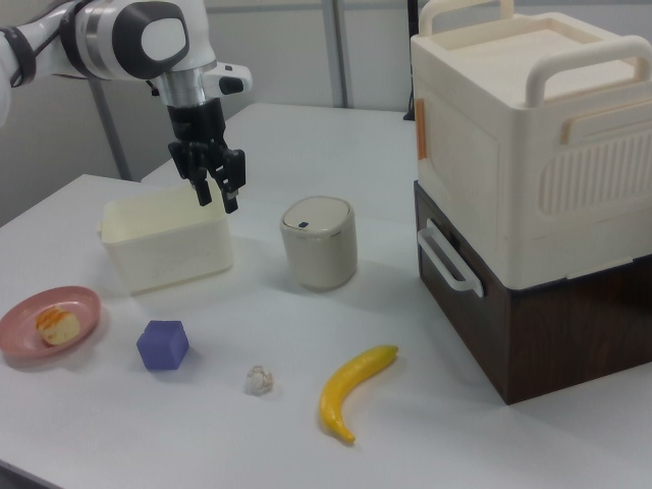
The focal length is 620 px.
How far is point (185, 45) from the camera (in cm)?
78.1
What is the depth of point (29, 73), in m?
0.739
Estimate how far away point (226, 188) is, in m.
0.921
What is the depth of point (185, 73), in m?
0.824
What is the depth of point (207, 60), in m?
0.837
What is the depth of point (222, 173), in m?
0.918
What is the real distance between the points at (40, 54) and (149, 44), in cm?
13.8
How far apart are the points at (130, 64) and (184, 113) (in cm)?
13.1
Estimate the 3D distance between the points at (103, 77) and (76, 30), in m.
0.064
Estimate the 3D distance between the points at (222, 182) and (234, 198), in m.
0.034
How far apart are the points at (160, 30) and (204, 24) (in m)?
0.093
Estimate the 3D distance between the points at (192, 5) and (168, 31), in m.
0.067
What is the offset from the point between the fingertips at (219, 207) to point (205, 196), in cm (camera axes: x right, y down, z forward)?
-2.4, -1.8, 0.8
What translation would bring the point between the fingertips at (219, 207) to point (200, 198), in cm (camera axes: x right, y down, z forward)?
-3.1, -1.4, 0.1
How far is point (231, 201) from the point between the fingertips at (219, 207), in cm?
4.5
